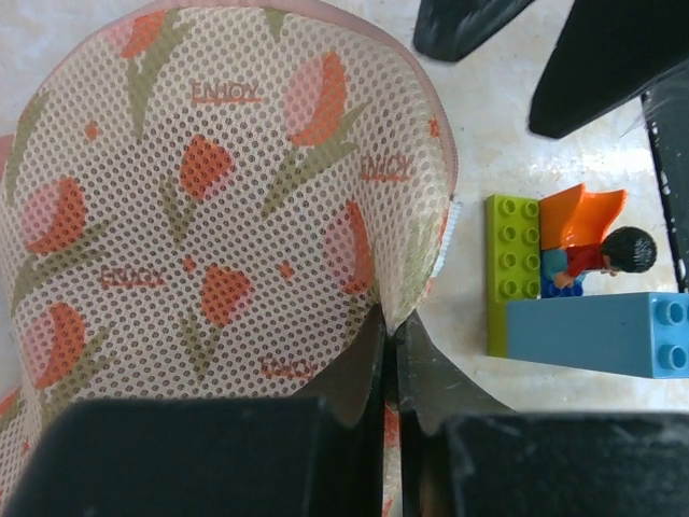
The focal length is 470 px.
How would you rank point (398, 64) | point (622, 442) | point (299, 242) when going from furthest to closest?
point (299, 242)
point (398, 64)
point (622, 442)

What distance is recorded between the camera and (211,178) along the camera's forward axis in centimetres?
15.8

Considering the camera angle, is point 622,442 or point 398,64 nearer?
point 622,442

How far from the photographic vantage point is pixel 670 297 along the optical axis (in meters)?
0.160

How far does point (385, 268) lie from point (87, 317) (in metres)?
0.108

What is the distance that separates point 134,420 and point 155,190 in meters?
0.142

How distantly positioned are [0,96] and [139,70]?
0.114 metres

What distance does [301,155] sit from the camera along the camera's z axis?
14.9 cm

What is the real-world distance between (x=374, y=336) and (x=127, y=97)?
0.115 meters

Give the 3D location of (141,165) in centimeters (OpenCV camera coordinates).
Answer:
(-6.7, -3.1, 16.3)

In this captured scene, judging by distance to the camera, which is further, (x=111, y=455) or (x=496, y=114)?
(x=496, y=114)

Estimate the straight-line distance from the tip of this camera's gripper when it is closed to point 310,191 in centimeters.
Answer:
4.9

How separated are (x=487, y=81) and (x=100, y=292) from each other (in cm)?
24.9

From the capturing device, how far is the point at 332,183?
0.479 ft

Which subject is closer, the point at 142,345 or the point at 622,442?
the point at 622,442

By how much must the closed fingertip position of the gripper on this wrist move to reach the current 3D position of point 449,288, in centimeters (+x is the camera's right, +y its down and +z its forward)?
(4.5, -0.2, 11.8)

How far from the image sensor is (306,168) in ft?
0.489

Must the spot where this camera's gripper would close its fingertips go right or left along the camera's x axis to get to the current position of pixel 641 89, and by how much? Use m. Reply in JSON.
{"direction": "right", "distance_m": 0.070}

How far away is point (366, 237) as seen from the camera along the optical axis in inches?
5.65

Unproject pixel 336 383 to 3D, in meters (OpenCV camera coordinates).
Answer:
(-0.001, 0.023, 0.086)

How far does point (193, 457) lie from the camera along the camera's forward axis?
0.106ft

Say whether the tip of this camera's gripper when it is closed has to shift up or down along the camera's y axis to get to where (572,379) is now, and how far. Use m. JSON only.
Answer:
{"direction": "down", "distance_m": 0.057}

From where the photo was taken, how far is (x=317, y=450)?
32 mm

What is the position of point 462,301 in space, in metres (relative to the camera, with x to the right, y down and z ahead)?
(0.069, 0.025, 0.267)

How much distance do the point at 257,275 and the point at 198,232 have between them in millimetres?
25

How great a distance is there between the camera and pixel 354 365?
0.314 feet

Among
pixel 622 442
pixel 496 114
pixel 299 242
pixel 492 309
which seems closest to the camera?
pixel 622 442
